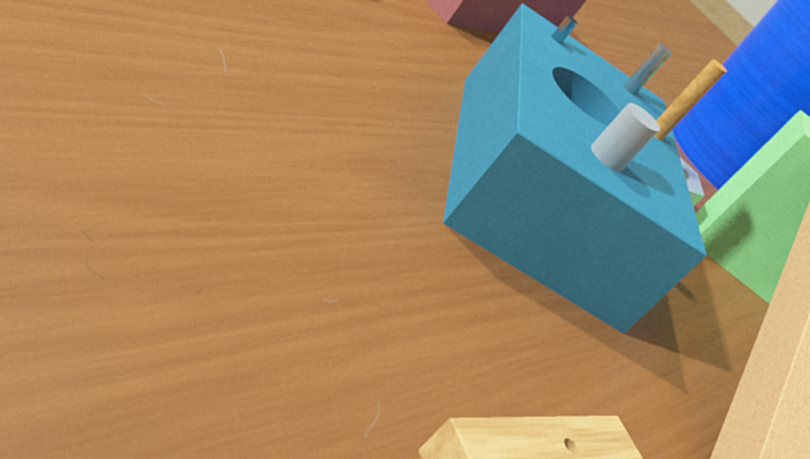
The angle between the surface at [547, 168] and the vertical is 0°.
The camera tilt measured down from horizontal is 31°.
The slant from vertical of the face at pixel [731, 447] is 0°.
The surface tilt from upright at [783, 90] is 3°.
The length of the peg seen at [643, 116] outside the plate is 2 centimetres.
